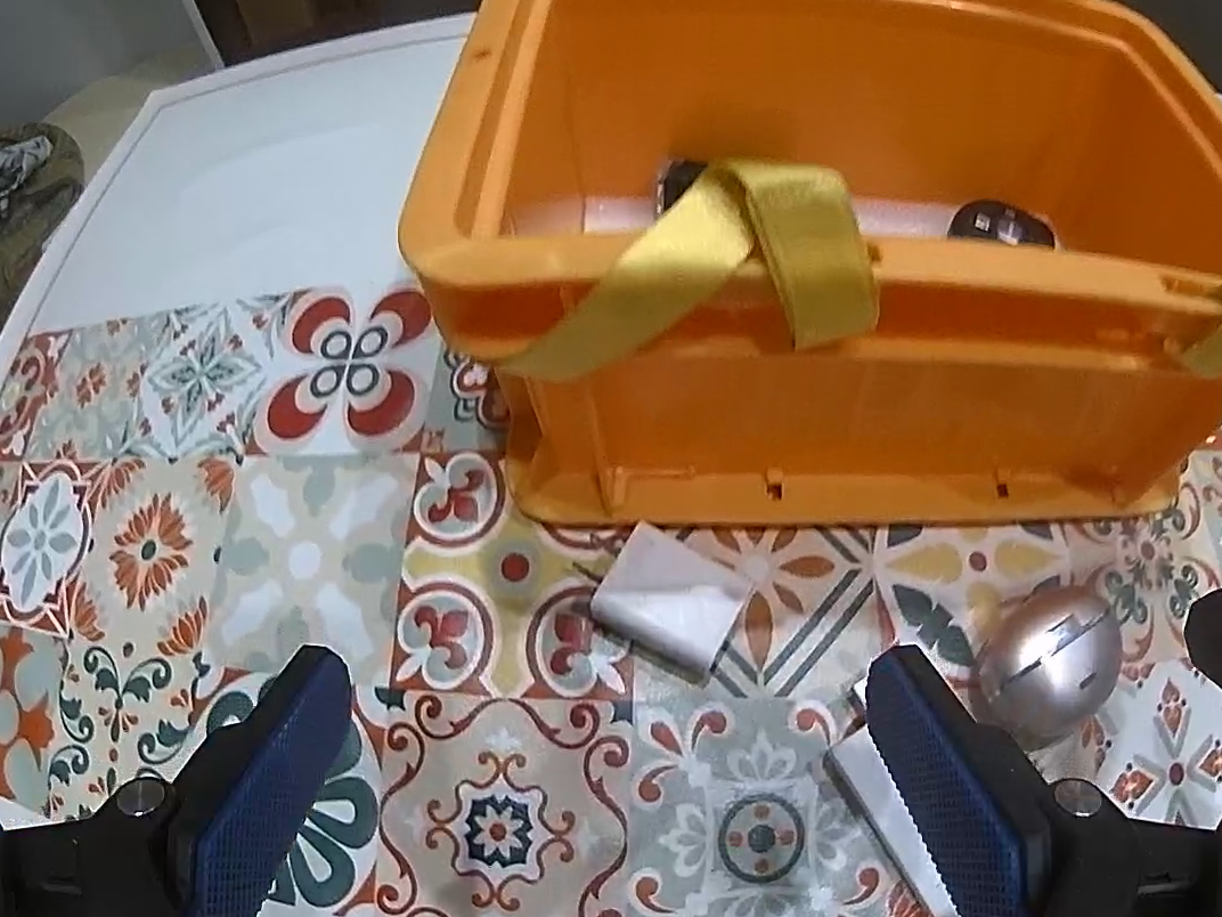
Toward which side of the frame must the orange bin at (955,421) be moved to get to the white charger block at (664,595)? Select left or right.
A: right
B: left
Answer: B
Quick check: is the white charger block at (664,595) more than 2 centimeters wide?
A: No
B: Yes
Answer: B
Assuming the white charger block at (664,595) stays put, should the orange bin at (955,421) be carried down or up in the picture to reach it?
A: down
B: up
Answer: A
